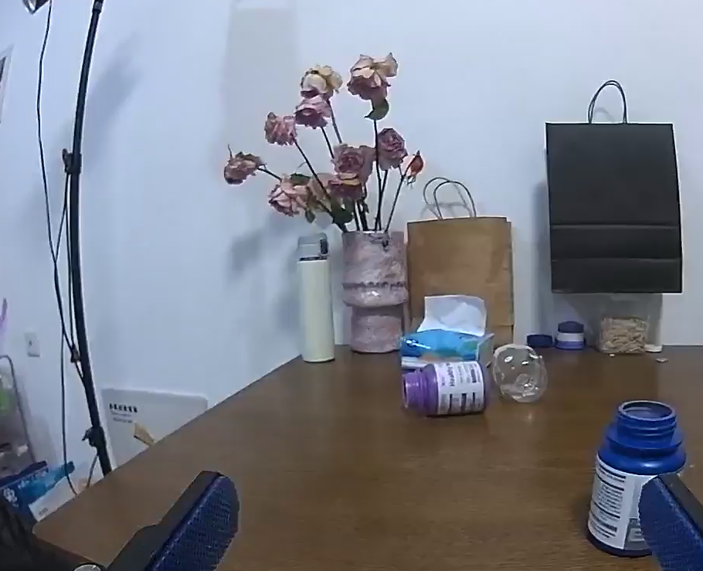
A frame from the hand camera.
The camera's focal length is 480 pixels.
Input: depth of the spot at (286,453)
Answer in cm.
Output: 47.6 centimetres
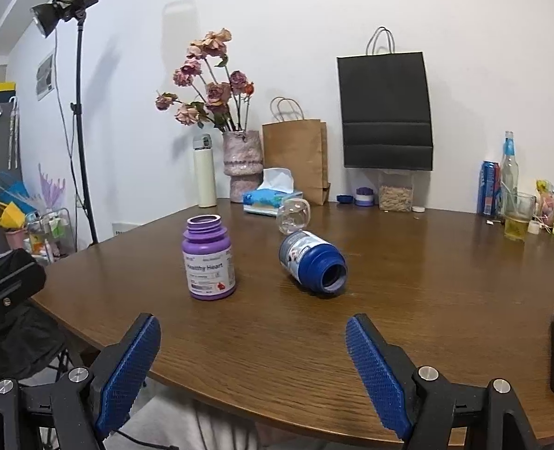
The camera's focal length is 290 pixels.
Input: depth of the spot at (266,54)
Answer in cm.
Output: 86.8 centimetres
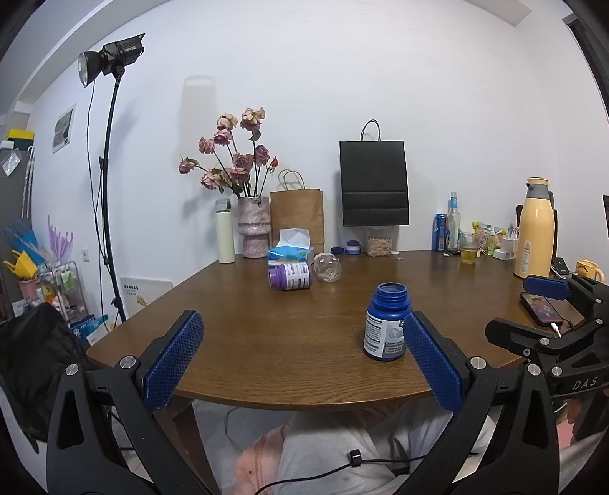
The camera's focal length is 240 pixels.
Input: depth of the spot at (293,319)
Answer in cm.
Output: 42.0 centimetres
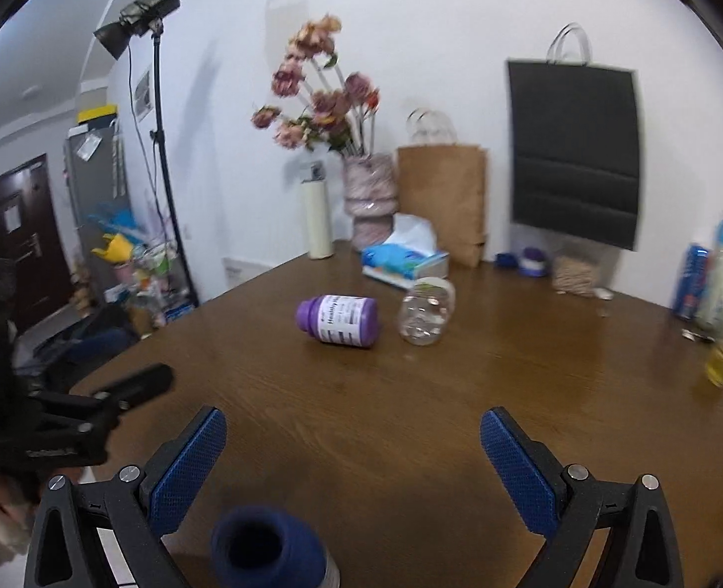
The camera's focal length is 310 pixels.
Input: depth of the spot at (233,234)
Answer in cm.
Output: 125.6 centimetres
